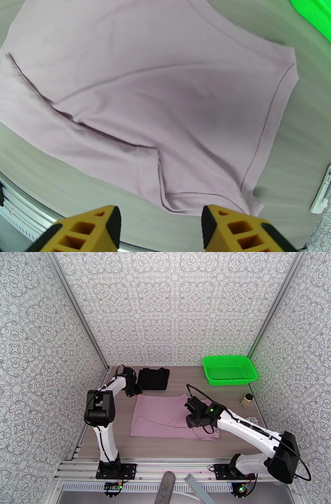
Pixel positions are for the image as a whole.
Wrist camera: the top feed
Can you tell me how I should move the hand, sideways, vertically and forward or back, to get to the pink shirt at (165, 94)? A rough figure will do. Left 0 cm, then up 2 cm, then forward 15 cm
